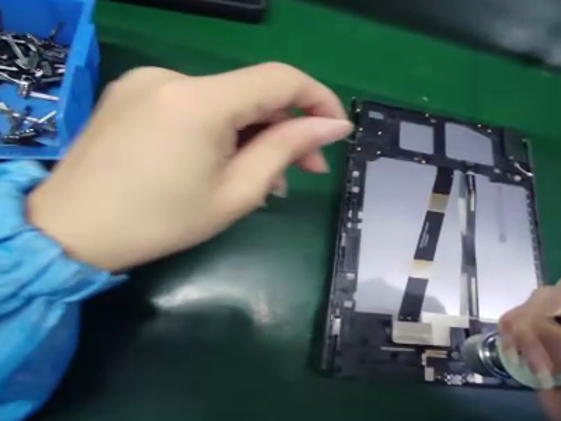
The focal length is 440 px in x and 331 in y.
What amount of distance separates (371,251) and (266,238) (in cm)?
7.3

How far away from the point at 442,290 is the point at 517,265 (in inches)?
2.55

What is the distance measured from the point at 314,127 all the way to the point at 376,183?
138mm

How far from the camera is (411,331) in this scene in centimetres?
25.8

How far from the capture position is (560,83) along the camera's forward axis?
422mm

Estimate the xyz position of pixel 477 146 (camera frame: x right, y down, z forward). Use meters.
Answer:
(0.154, -0.065, 0.324)

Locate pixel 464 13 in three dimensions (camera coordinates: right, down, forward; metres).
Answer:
(0.214, -0.303, 0.474)

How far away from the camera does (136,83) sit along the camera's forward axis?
142 mm

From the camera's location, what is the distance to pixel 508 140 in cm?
33.3

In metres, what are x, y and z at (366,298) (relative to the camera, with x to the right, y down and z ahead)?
(0.051, 0.067, 0.258)

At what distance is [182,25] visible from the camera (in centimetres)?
37.2

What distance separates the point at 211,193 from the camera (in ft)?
0.48

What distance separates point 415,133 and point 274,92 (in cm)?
20.1

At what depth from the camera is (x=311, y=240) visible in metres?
0.30

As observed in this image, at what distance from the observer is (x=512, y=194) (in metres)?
0.32

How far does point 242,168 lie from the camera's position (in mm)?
154
